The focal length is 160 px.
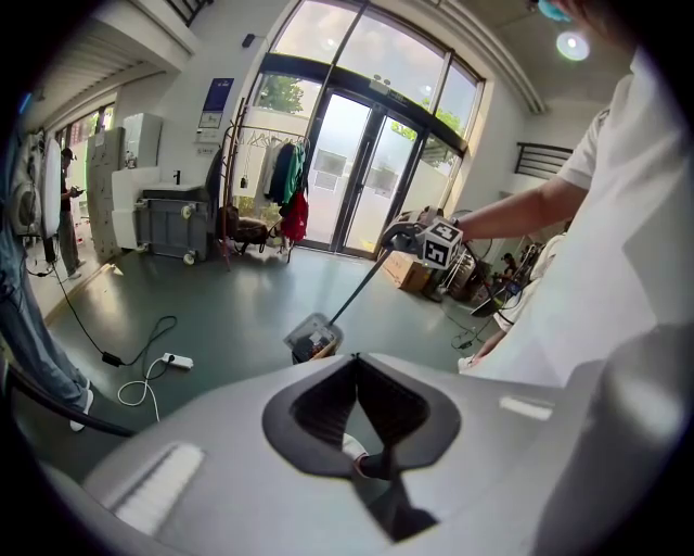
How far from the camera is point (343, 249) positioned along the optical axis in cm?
275.8

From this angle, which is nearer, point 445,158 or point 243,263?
point 243,263

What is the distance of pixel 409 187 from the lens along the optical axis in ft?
7.894

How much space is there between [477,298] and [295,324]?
133.10 inches

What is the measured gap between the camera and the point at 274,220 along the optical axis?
2.047 metres

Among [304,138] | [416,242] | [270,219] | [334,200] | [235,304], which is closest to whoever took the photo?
[416,242]

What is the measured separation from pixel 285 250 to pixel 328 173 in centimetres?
126.0

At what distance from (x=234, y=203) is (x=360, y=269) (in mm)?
2186

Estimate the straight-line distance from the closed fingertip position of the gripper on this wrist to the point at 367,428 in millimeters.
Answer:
1010

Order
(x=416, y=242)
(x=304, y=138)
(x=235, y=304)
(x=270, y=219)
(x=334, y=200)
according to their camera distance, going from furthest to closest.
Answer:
(x=334, y=200) > (x=270, y=219) > (x=304, y=138) > (x=235, y=304) > (x=416, y=242)

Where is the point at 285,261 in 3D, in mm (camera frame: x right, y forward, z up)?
(-855, 2069, 216)

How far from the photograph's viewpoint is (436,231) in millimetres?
307

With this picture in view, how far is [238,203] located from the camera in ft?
6.650

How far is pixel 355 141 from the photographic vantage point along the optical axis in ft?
6.367

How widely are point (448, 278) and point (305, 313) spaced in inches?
105.11

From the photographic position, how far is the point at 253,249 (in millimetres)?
2072

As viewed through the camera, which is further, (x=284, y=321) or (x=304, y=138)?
(x=304, y=138)

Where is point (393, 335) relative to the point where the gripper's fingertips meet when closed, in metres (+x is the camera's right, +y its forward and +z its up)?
(0.397, 1.367, -0.494)

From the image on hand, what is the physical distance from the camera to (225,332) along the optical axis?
3.112 feet

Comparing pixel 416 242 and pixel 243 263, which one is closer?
pixel 416 242

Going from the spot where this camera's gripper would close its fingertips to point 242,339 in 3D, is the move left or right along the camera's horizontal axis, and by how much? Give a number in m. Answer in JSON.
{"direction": "left", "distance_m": 0.753}

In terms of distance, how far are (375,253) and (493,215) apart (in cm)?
266.4

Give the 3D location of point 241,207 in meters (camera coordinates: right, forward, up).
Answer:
(-1.644, 2.087, 1.049)

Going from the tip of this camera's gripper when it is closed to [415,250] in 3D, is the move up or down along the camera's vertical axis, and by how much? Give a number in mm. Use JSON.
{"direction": "up", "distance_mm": 123}

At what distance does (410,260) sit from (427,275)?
0.443m

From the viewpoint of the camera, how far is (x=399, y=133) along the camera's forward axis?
1965mm

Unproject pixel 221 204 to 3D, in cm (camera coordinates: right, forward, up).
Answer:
(-170.4, 173.1, 96.6)
